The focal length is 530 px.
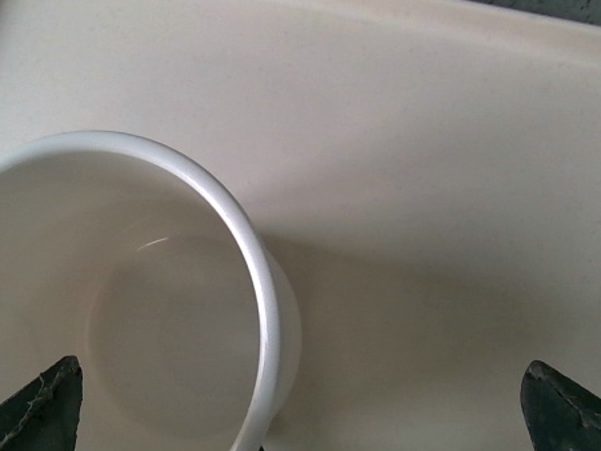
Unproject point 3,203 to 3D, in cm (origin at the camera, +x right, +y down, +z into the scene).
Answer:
(-7.5, -0.6, 12.8)

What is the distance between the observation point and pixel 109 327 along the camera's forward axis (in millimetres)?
197

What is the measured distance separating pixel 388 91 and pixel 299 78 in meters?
0.035

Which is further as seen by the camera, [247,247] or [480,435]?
[480,435]

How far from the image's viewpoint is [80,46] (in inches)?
9.05

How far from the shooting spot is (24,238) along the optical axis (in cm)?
14.4

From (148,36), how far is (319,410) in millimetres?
168

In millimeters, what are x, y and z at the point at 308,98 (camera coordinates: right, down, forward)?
(3, -50, 212)

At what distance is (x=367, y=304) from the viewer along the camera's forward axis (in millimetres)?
192

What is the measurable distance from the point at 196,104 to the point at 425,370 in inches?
5.32

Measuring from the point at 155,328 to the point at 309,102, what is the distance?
106 mm

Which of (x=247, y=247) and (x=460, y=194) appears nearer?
(x=247, y=247)

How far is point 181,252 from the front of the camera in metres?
0.202

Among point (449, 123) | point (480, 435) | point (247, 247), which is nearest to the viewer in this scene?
point (247, 247)

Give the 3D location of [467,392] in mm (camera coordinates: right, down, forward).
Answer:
(56, 57, 182)

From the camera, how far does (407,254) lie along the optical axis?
195 millimetres

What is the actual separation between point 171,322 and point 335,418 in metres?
0.070

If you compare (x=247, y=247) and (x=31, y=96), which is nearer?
(x=247, y=247)

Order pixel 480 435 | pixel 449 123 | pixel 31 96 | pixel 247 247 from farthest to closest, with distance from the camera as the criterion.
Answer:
pixel 31 96 → pixel 449 123 → pixel 480 435 → pixel 247 247

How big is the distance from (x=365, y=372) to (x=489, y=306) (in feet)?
0.160

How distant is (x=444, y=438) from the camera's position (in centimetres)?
17.9

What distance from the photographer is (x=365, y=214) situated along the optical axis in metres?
0.200

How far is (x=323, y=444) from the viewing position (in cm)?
18.2
